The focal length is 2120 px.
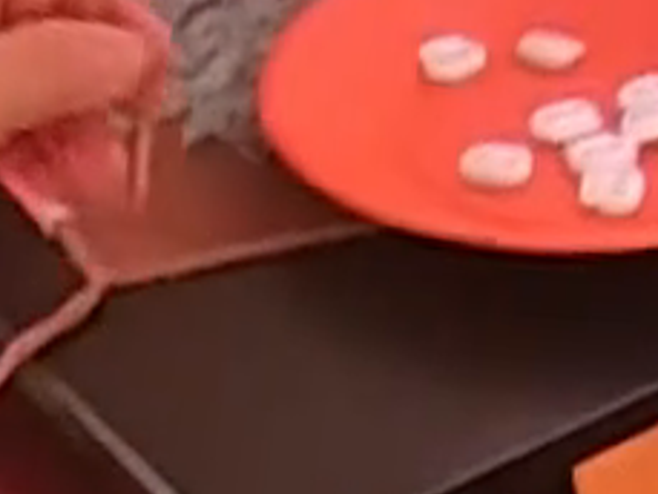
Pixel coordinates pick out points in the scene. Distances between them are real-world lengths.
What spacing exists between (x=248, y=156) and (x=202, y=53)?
2.54 inches

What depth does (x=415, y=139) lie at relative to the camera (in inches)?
27.06

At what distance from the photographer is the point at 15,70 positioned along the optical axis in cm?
53.1

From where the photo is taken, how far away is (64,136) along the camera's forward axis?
568 mm

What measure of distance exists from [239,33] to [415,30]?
0.07 meters

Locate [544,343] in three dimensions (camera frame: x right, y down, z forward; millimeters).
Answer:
(70, 31, 682)

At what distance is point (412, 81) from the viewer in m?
0.71

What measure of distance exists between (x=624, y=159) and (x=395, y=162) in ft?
0.24

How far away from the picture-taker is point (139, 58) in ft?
1.81

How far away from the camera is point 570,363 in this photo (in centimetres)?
68.3

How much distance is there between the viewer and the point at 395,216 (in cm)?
65.4

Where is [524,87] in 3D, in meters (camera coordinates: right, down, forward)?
(0.067, -0.055, 0.725)

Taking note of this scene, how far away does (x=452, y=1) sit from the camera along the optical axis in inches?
29.36

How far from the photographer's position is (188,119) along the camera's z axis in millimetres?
715

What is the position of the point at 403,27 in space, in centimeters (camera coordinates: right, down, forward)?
(2.6, -7.5, 73.0)
